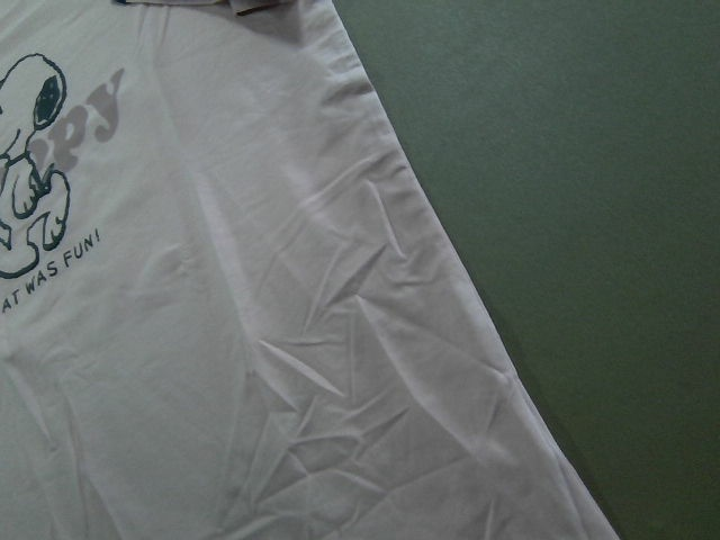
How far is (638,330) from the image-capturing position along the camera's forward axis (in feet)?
0.645

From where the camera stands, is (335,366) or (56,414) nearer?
(335,366)

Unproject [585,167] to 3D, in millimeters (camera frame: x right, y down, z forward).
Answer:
(93, -42, 216)

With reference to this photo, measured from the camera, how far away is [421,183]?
0.799 ft

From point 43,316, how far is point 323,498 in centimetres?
21.5

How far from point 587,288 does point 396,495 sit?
11.6 cm

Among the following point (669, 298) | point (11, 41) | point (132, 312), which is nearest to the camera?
point (669, 298)

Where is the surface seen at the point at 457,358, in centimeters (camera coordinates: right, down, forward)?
(4.0, 3.8, 21.9)

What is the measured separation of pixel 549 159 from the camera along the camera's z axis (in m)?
0.223

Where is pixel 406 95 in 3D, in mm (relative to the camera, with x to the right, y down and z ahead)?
(22, -85, 256)

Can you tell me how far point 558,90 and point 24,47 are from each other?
1.288 feet

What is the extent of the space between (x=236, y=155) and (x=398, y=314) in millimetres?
132

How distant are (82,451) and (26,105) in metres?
0.255

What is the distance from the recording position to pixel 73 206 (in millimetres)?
334

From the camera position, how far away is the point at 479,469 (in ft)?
0.679

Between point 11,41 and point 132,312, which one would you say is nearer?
point 132,312

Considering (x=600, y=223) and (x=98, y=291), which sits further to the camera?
(x=98, y=291)

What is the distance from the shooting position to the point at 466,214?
9.15 inches

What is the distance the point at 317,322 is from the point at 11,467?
8.56 inches

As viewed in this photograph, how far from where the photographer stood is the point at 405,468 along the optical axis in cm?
21.9

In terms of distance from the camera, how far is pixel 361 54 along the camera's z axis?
271mm

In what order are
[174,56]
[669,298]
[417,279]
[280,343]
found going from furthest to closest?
[174,56] > [280,343] > [417,279] > [669,298]

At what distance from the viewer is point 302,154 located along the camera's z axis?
27.2 cm
